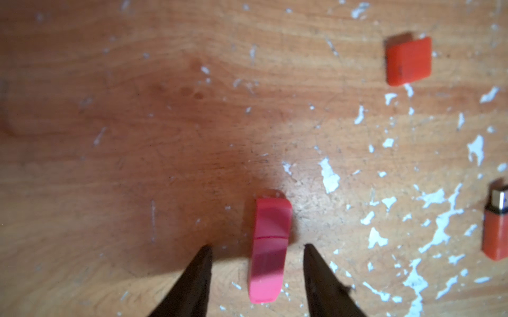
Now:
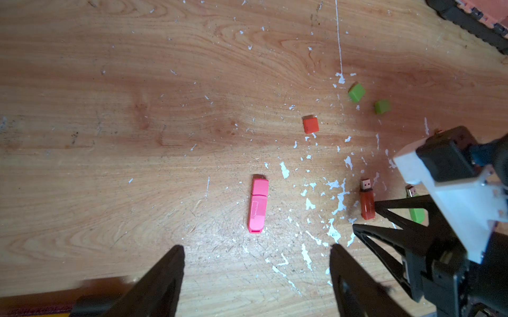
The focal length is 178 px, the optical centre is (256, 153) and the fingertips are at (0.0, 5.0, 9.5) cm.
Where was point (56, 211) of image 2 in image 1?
out of view
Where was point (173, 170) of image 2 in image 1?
[62, 193]
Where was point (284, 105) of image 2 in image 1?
[339, 5]
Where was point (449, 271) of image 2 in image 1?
out of view
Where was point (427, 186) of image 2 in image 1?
out of view
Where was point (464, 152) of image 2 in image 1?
out of view
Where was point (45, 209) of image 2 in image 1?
out of view
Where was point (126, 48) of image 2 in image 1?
out of view
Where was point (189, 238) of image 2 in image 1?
[132, 312]
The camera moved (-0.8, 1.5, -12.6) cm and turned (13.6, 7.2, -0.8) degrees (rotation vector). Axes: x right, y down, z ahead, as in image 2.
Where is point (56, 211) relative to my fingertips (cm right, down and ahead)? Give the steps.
Same point in image 1: out of view, so can't triangulate
Estimated depth ≈ 16.2 cm
Right of the camera ≈ -18.3 cm
Down from the camera ≈ 5.0 cm
From the fingertips = (right, down, depth) − fingertips = (-18.3, 5.0, 16.2) − (0.0, 5.0, 9.5) = (-18.3, 0.0, 6.7) cm
Between the fingers? no
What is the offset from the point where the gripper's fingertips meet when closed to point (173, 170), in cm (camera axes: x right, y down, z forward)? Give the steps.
Same point in image 1: (62, 193)
Lens distortion: small
Corrected for the turn = (62, 193) rotated by (-13.6, -7.2, 0.8) degrees = (-20, 249)
Disparity in x = -20 − 173 = -193 px
Pixels from centre = -20 − 256 = -276 px
Depth = (focal length × move right − pixels from centre × move ahead) / disparity = (178 × (-0.8) − (-276) × (-12.6)) / (-193) = (-142.4 − 3477.6) / (-193) = -3620 / (-193) = 18.8 cm
Right of the camera = (x − centre x) × depth / focal length = (173 − 256) × 18.8 / 178 = -8.8 cm
Down from the camera = (y − centre y) × depth / focal length = (170 − 153) × 18.8 / 178 = 1.8 cm
From the fingertips = (right, down, depth) − fingertips = (-8.8, 1.8, 18.8) − (0.0, 5.0, 9.5) = (-8.8, -3.2, 9.3) cm
Between the fingers? no
